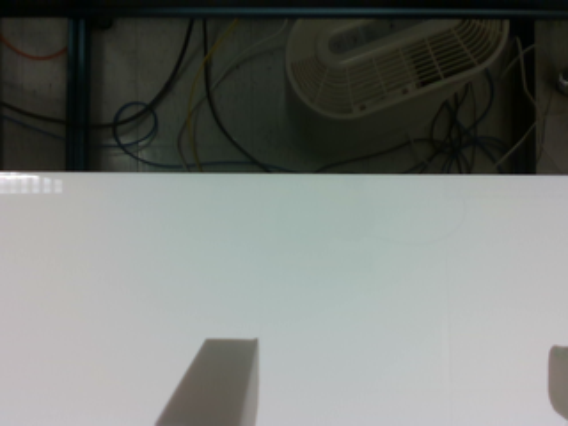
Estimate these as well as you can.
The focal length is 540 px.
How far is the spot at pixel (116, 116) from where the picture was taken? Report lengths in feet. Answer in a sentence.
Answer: The range from the camera to the spot at pixel (116, 116) is 4.7 feet.
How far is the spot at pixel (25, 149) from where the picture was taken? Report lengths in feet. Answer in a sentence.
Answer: The range from the camera to the spot at pixel (25, 149) is 4.7 feet.
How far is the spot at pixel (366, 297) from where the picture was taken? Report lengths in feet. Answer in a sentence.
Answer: The range from the camera to the spot at pixel (366, 297) is 1.5 feet.
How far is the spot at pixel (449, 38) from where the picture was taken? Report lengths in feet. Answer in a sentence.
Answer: The range from the camera to the spot at pixel (449, 38) is 3.3 feet.
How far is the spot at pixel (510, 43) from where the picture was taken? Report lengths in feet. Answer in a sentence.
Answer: The range from the camera to the spot at pixel (510, 43) is 4.7 feet.
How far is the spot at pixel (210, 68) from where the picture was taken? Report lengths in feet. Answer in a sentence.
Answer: The range from the camera to the spot at pixel (210, 68) is 4.7 feet.
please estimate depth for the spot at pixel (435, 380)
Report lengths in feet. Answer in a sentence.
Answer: The spot at pixel (435, 380) sits 1.5 feet from the camera.
